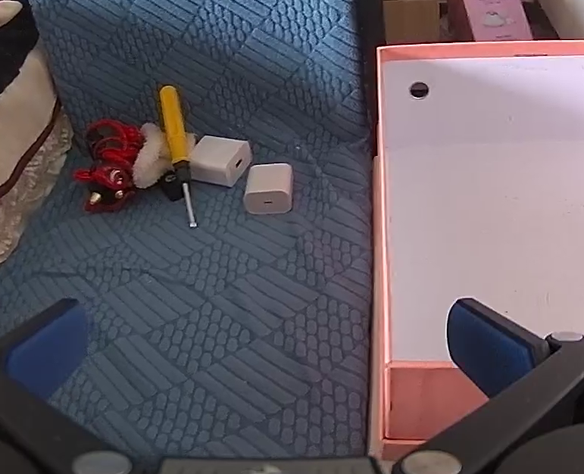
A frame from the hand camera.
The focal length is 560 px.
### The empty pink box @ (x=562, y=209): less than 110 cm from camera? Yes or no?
yes

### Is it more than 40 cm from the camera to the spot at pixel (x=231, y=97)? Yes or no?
yes

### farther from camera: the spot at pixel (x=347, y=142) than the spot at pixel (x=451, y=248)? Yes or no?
yes

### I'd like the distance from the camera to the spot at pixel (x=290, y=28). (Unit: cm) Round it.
The spot at pixel (x=290, y=28) lies at roughly 52 cm from the camera.

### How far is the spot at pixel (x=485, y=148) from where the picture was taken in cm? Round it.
The estimated depth of the spot at pixel (x=485, y=148) from the camera is 54 cm.

